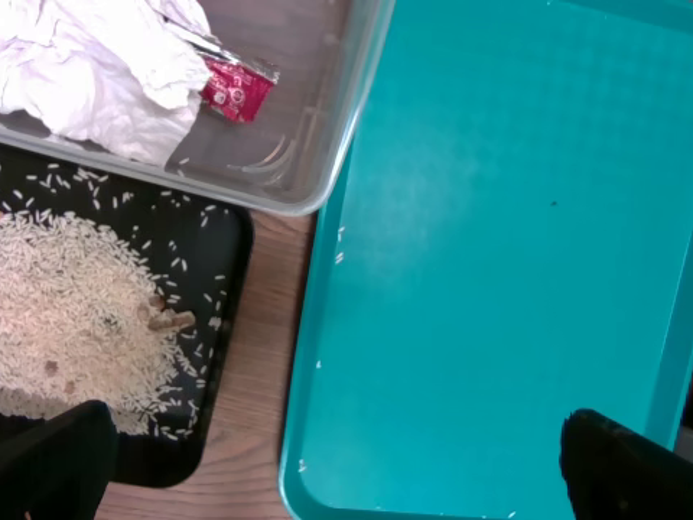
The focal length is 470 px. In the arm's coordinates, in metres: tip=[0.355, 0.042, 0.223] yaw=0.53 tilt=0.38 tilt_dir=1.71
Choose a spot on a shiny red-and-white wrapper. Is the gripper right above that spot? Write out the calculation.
Shiny red-and-white wrapper: pixel (238, 88)
Going straight down, the gripper lands at: (290, 276)
Error right in the picture ≈ -0.030 m
Error up in the picture ≈ 0.114 m
Picture right, in the arm's axes = (cos(yaw), sin(yaw)) = (cos(0.53), sin(0.53)) = (0.863, 0.506)
Picture up, in the arm's axes = (-sin(yaw), cos(yaw)) = (-0.506, 0.863)
Move = error right × picture right + error up × picture up = -0.030 × (0.863, 0.506) + 0.114 × (-0.506, 0.863) = (-0.084, 0.083) m
Goal = tip + move = (0.355, 0.042) + (-0.084, 0.083) = (0.271, 0.125) m
Length of the move = √((-0.084)² + 0.083²) = 0.118 m
Lined up (within 0.02 m)? 0.118 ≥ 0.02, so no
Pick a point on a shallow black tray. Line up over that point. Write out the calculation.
Shallow black tray: pixel (212, 347)
Going straight down, the gripper lands at: (290, 276)
Error right in the picture ≈ -0.052 m
Error up in the picture ≈ -0.048 m
Picture right, in the arm's axes = (cos(yaw), sin(yaw)) = (cos(0.53), sin(0.53)) = (0.863, 0.506)
Picture up, in the arm's axes = (-sin(yaw), cos(yaw)) = (-0.506, 0.863)
Move = error right × picture right + error up × picture up = -0.052 × (0.863, 0.506) + (-0.048) × (-0.506, 0.863) = (-0.021, -0.068) m
Goal = tip + move = (0.355, 0.042) + (-0.021, -0.068) = (0.334, -0.026) m
Length of the move = √((-0.021)² + (-0.068)²) = 0.071 m
Lined up before the move (within 0.02 m)? 0.071 ≥ 0.02, so no
